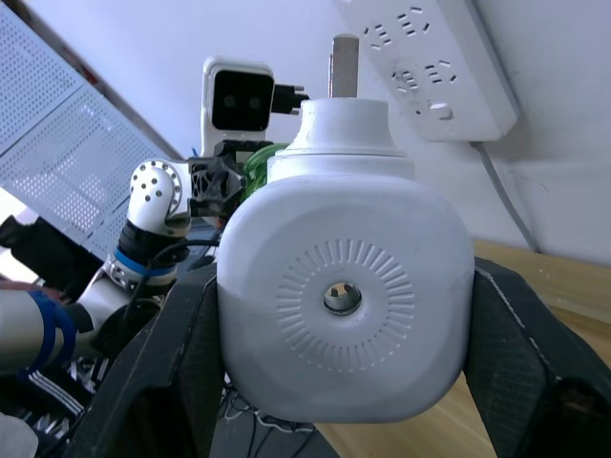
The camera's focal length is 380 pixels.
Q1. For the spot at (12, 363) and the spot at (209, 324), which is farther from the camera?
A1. the spot at (12, 363)

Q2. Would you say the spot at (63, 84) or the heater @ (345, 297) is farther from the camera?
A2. the spot at (63, 84)

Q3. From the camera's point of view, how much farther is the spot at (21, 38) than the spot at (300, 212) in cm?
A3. 103.8 cm

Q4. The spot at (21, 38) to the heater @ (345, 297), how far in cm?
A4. 147.1 cm

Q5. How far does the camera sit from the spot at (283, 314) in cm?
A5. 8.1 cm

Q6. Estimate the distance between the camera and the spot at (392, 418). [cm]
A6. 8.3 cm

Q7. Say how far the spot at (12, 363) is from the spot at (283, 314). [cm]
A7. 32.5 cm

